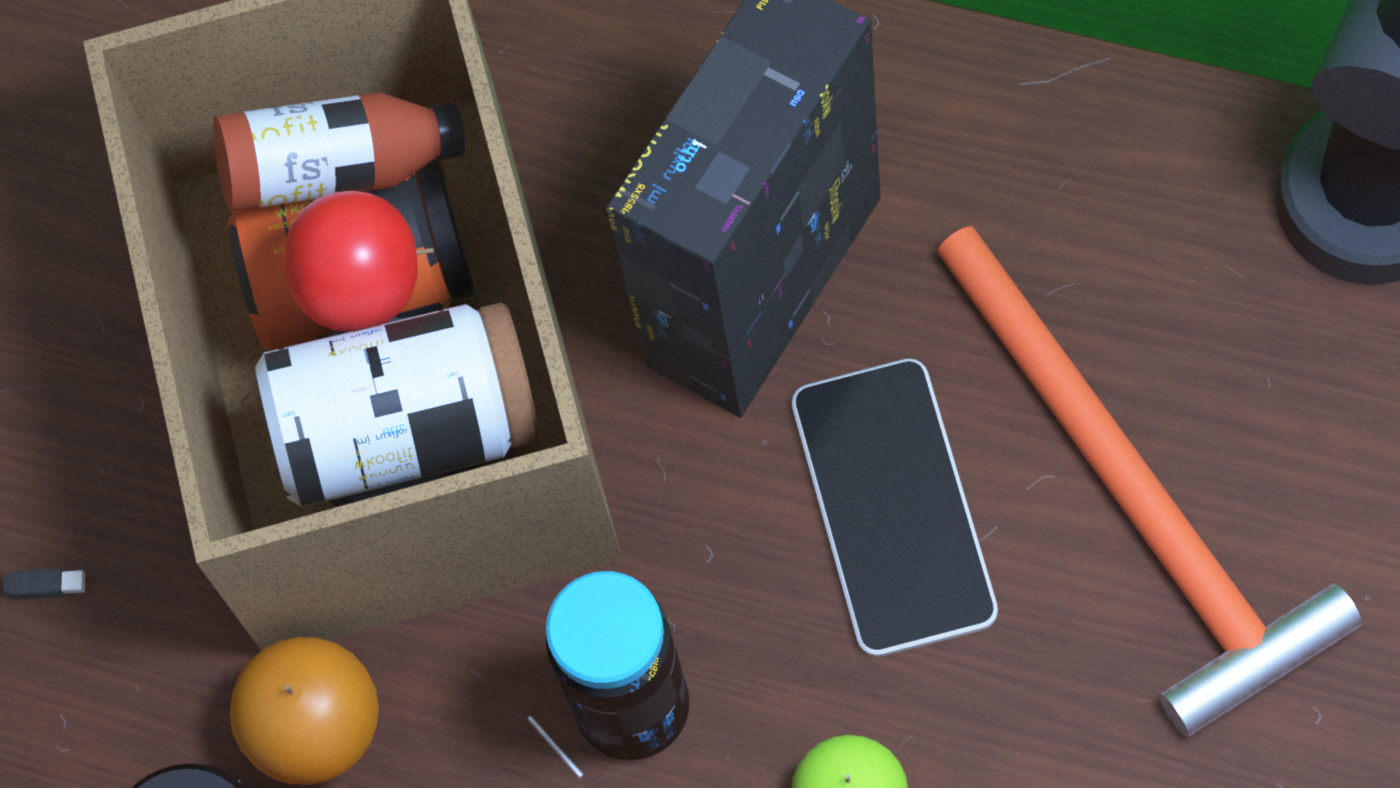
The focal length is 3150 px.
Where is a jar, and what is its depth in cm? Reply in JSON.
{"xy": [617, 665], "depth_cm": 153.2}
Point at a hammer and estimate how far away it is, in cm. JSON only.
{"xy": [1152, 511], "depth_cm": 167.1}
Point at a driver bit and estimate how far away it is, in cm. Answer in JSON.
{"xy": [555, 746], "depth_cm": 167.3}
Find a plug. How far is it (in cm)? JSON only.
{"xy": [43, 583], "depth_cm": 171.8}
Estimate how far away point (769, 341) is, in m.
1.707
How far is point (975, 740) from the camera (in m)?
1.660
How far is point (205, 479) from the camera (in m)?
1.597
